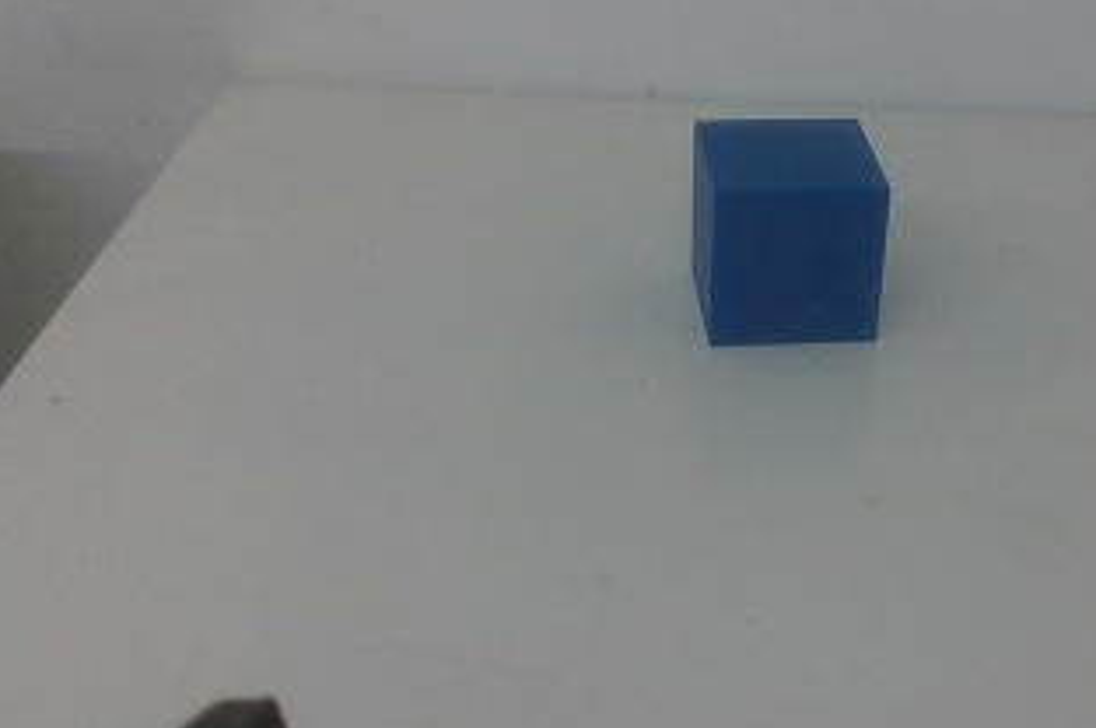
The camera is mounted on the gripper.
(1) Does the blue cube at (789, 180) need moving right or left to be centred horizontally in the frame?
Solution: left
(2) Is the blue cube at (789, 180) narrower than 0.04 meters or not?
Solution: no
